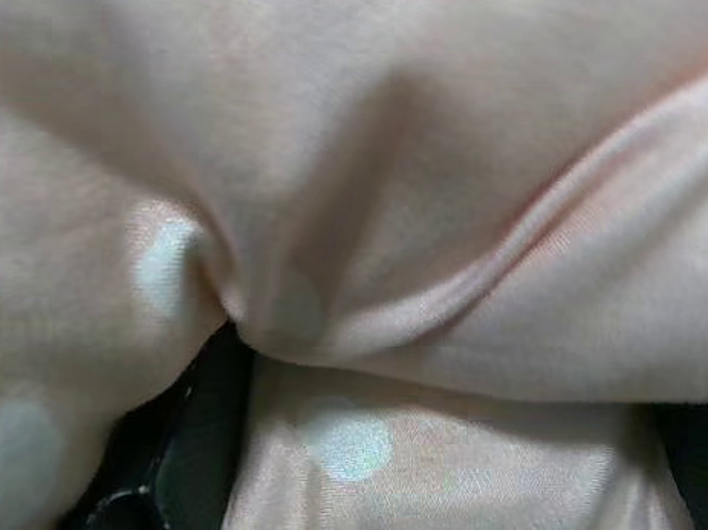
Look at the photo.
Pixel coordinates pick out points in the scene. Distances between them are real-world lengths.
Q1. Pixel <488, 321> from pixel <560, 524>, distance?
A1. 4.6 cm

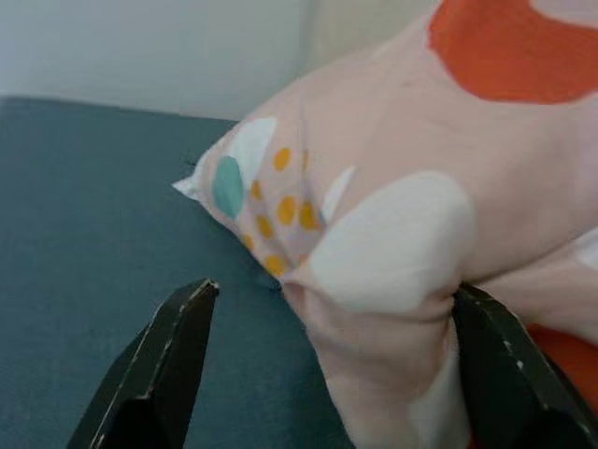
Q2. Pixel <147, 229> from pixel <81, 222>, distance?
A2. 4.7 cm

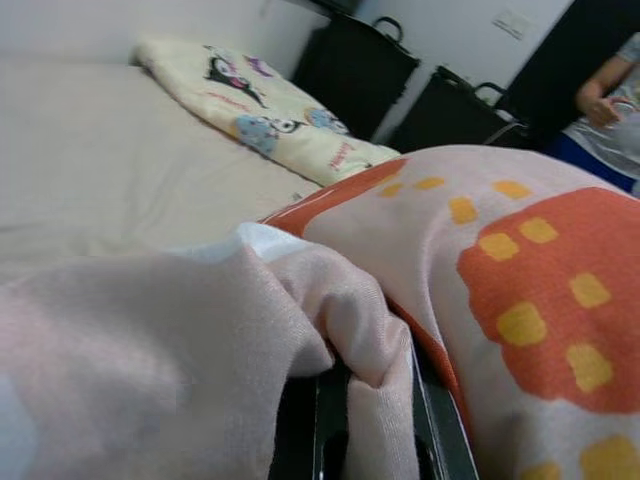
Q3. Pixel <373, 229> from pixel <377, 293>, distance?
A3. 3.6 cm

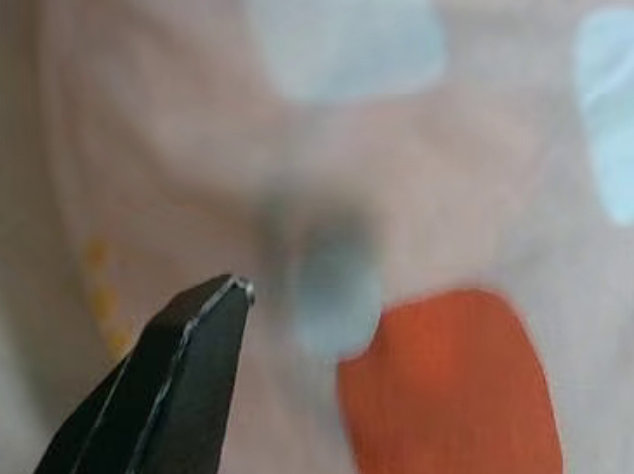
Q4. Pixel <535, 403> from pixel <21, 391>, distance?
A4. 16.9 cm

